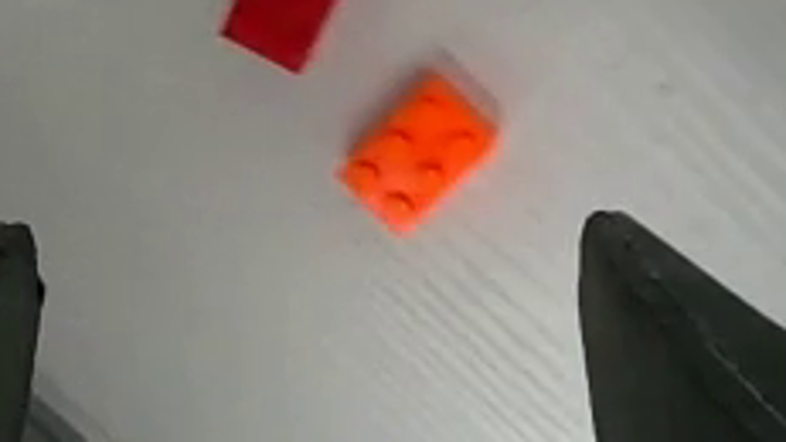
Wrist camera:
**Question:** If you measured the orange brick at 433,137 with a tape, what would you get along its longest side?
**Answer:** 1.0 inches.

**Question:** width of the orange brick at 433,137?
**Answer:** 0.6 inches.

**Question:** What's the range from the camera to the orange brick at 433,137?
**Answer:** 9.0 inches.

